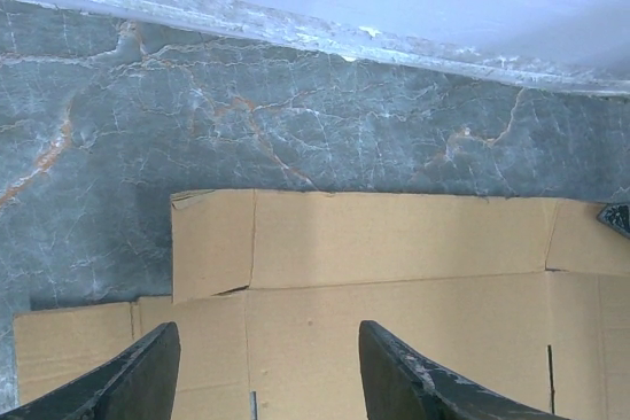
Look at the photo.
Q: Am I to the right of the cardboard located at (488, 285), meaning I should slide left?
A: no
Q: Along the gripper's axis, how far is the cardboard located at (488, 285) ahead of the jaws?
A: That'd be 128 millimetres.
